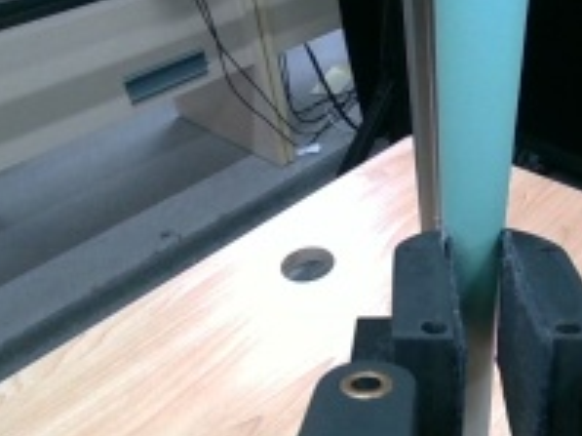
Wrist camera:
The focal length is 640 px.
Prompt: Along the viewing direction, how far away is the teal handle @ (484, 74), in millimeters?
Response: around 82 millimeters

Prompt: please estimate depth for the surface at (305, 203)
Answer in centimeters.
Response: around 67.3 centimeters

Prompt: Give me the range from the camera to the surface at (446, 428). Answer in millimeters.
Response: around 76 millimeters

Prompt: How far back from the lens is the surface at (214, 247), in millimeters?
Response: around 1631 millimeters

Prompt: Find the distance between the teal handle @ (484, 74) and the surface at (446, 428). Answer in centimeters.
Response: around 4.6 centimeters

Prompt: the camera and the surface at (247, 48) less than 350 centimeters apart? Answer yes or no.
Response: yes

